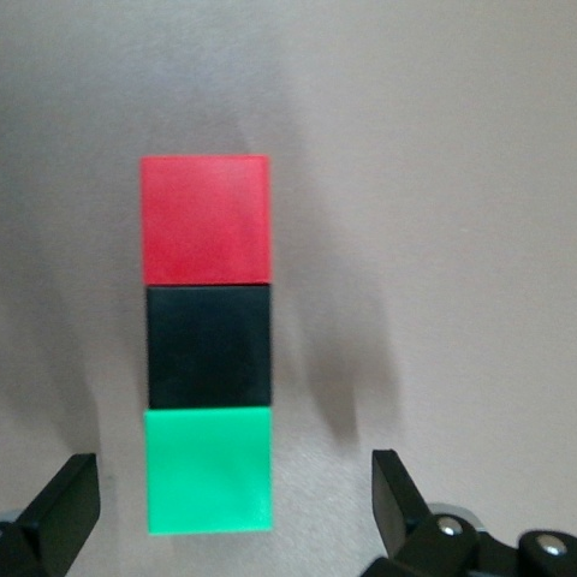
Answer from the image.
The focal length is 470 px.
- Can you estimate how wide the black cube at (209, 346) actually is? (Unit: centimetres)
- Approximately 3.2 centimetres
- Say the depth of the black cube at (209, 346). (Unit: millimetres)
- Approximately 124 millimetres
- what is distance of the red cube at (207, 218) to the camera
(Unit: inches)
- Approximately 4.8 inches
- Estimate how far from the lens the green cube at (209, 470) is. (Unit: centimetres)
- Approximately 12.5 centimetres
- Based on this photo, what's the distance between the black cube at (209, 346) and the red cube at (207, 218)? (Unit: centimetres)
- Approximately 3.4 centimetres
